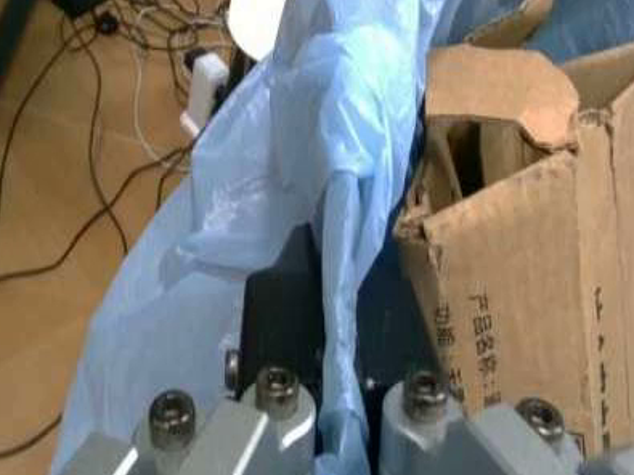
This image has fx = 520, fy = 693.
Along the camera's viewing axis, the point at <40, 125> is 4 ft out.
The real-world distance between the point at <220, 82> and the point at <87, 148> is approximately 1 ft.
The camera sees the point at <53, 13> at a depth of 5 ft.
The point at <203, 71> lies at roughly 4 ft from the camera.
The point at <76, 294> lies at roughly 3 ft from the camera.
The segment joining the point at <53, 13> and the point at <34, 413> has a length of 3 ft.
For the point at <34, 413> versus the point at <87, 148>, the deeper object is the point at <87, 148>.
The z-distance from the camera to the point at <220, 82> is 4 ft.
